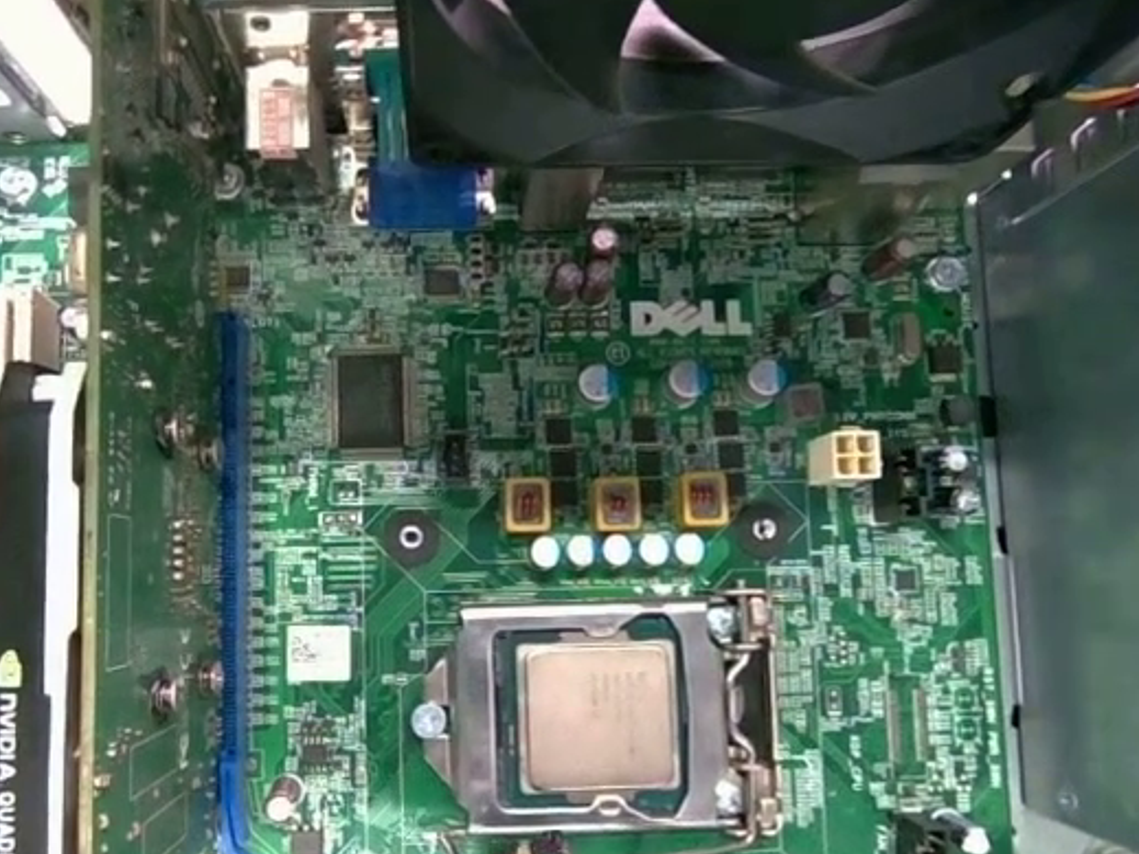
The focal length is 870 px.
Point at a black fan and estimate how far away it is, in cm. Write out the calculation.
Position in the image: (534, 66)
Endpoints: (407, 68), (1089, 68)
Span in pixels = 1089 − 407 = 682 px
True span ≈ 9.4 cm
Distance = focal length × true span ÷ span in pixels = 870 × 9.4 ÷ 682 = 12.0 cm
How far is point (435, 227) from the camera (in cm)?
18.6
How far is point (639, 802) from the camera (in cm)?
17.6
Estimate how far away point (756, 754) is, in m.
0.181
